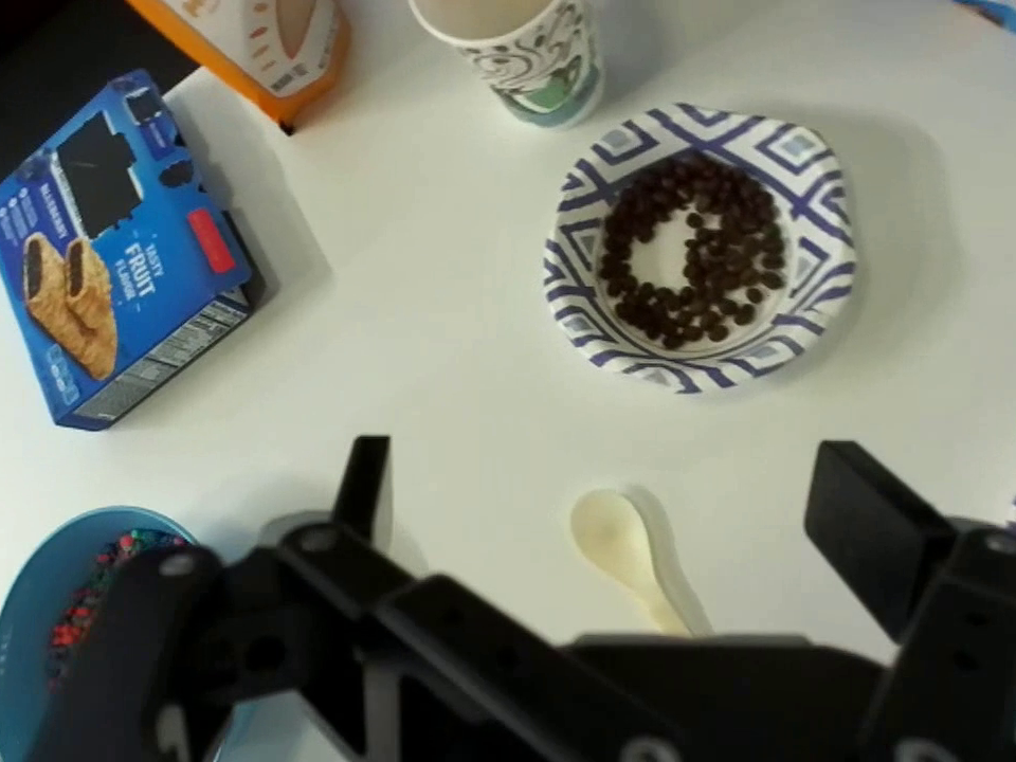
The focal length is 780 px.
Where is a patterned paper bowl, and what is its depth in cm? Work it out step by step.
Pixel: (781, 151)
Opposite edges: (557, 212), (851, 288)
Apparent size = √((851 - 557)² + (288 - 212)²) = 304 px
True size ≈ 14.5 cm
Depth = focal length × true size / apparent size = 780 × 14.5 / 304 = 37.2 cm
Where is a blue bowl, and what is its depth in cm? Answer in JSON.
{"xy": [52, 575], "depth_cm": 46.4}
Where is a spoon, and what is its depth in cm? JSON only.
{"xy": [608, 525], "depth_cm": 40.1}
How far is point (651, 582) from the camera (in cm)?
38.7
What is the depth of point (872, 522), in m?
0.135
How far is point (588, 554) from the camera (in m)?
0.401
